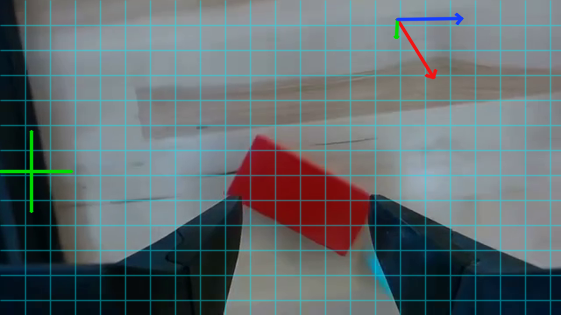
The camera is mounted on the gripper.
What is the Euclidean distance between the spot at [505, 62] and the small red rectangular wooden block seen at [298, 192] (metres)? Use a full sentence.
Measured in 3D, the distance from the spot at [505, 62] to the small red rectangular wooden block seen at [298, 192] is 0.115m.
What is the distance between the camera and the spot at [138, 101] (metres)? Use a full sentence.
The image puts the spot at [138, 101] at a depth of 0.139m.
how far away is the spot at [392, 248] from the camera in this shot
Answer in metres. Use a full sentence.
The range from the camera to the spot at [392, 248] is 0.088m.
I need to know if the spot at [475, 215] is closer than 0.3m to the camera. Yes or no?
yes
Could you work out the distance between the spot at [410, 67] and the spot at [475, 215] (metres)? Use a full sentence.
The 3D distance between the spot at [410, 67] and the spot at [475, 215] comes to 0.079m.
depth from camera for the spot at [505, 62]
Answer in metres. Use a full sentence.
In camera coordinates, the spot at [505, 62] has a depth of 0.131m.
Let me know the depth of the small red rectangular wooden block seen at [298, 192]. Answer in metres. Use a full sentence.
The small red rectangular wooden block seen at [298, 192] lies at roughly 0.123m from the camera.
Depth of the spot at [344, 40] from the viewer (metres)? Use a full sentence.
The spot at [344, 40] lies at roughly 0.133m from the camera.
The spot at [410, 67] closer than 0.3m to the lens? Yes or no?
yes
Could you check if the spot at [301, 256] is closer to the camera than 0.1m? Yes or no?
no
